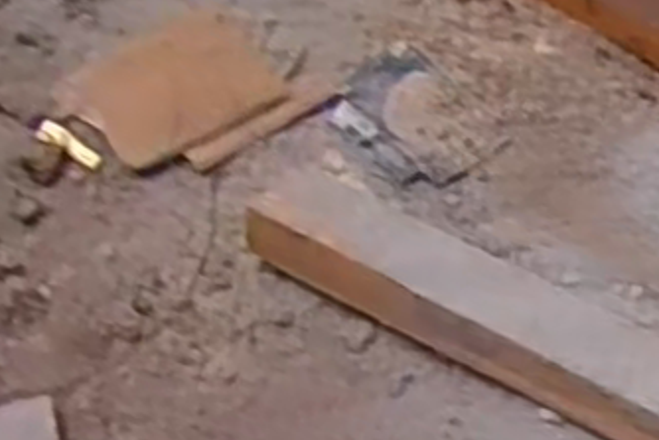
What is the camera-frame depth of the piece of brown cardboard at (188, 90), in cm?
98.6
